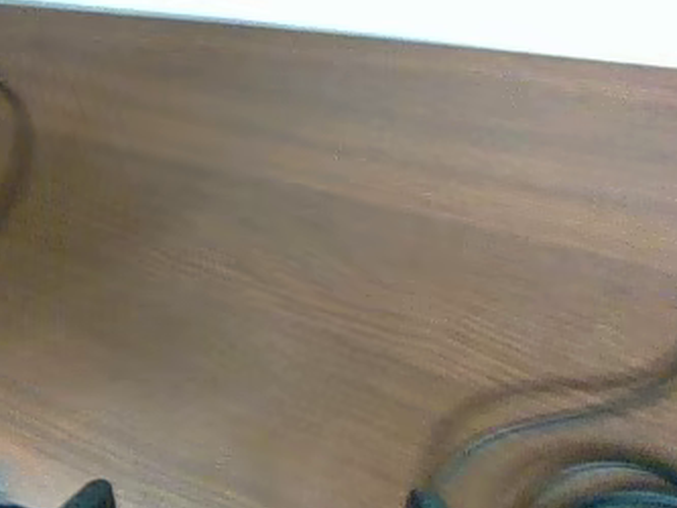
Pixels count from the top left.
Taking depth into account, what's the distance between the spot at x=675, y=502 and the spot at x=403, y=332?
My estimate is 18.5 centimeters.
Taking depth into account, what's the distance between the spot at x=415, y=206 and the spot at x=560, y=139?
My estimate is 11.0 centimeters.
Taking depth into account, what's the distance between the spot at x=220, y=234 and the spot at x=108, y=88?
My estimate is 22.7 centimeters.
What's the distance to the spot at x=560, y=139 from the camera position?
49.1 centimeters from the camera.
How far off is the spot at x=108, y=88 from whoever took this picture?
Its depth is about 64.6 centimeters.
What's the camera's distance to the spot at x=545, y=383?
Depth: 42.7 centimeters.
